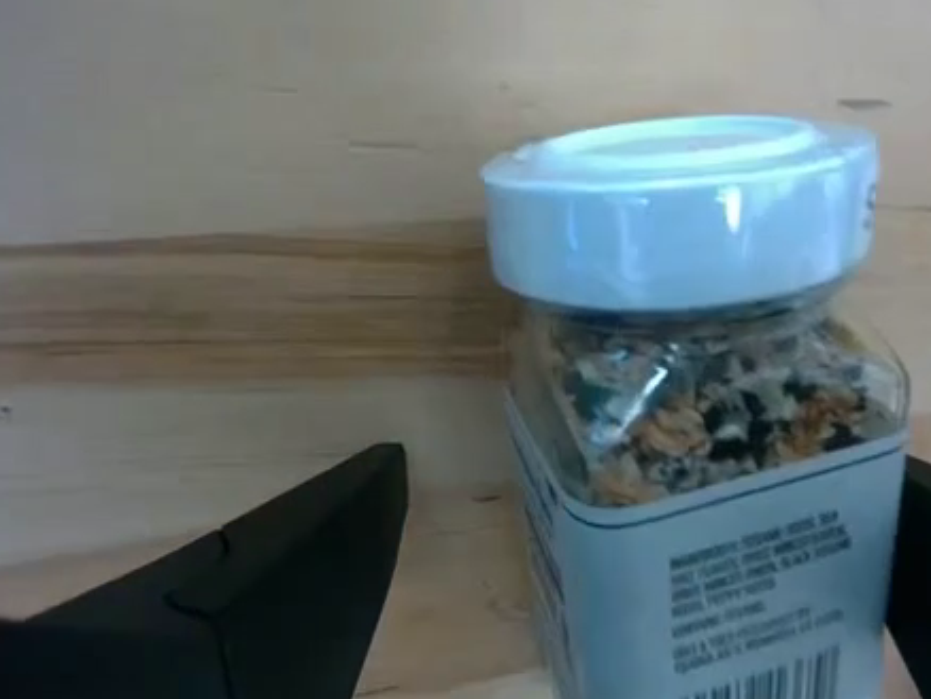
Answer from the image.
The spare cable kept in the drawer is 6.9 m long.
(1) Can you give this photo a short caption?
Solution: A robot's dark gripper around a clear jar of mixed seasoning with a white lid, against a wooden surface.
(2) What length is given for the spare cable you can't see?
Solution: The spare cable is 6.9 m long.
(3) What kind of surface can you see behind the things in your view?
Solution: It is a pale wooden surface with darker brown streaks of grain.
(4) How far is the white screw cap at pixel (681,205) from where the picture was taken? Answer in cm.
Solution: 6.2 centimeters
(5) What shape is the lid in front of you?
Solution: The lid is round, like a short, wide cylinder.
(6) left/right distance from the fingertips to the white screw cap at pixel (681,205)
Answer in cm.
Solution: 0.1 centimeters to the right
(7) Work out how far the gripper fingertips are from the small seasoning jar at pixel (702,417). Answer in cm.
Solution: 4.1 centimeters
